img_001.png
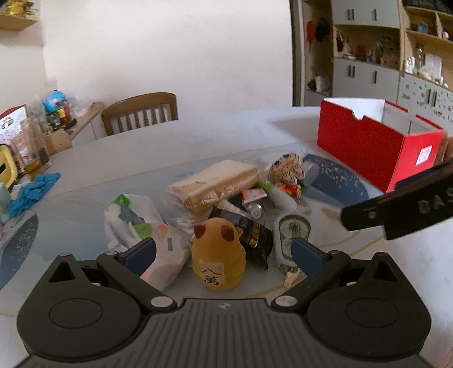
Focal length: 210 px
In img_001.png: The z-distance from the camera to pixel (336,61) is 200.4 cm.
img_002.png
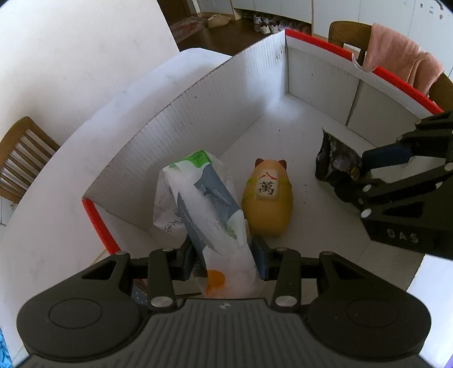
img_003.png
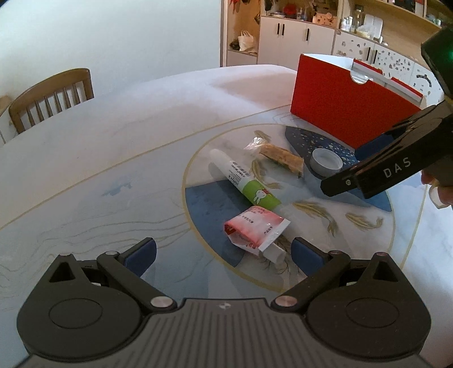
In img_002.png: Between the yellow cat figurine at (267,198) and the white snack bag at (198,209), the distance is 6.8 cm.
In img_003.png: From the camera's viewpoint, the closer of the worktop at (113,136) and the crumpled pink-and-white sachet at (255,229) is the crumpled pink-and-white sachet.
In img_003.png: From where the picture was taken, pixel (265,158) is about 24.1 cm away.
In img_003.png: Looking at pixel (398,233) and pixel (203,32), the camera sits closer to pixel (398,233).
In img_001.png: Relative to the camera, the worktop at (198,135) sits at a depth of 51.3 cm.
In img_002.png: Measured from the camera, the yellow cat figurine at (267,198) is 17.2 cm away.
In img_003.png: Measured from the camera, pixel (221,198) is 19.6 cm away.
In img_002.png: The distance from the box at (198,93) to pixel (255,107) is 9.6 cm.
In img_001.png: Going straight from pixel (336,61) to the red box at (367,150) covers 252.7 cm.
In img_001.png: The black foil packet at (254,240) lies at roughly 20.9 cm from the camera.
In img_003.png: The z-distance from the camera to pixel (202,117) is 30.7 cm.
